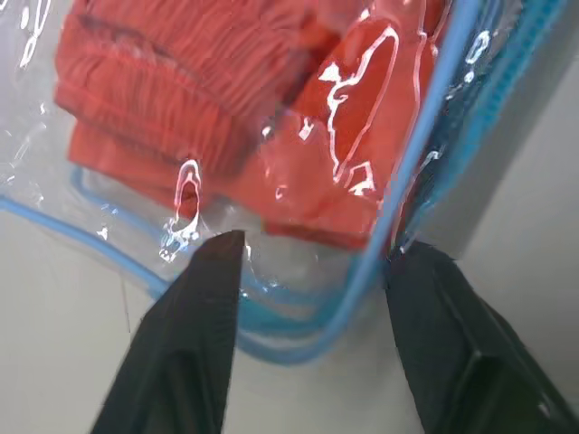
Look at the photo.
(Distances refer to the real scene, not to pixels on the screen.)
Please give distance of the point at (339, 89) from the point at (251, 92). Answer: 1.0 in.
Can you tell how far the point at (157, 28) is from the camera? Answer: 4.1 in.
Let me know the depth of the point at (339, 89). Answer: 3.7 in.
Tell me the distance from the viewpoint to the point at (400, 41). Answer: 3.3 in.
Say how far the point at (241, 46) is from the point at (361, 204). Answer: 2.1 in.
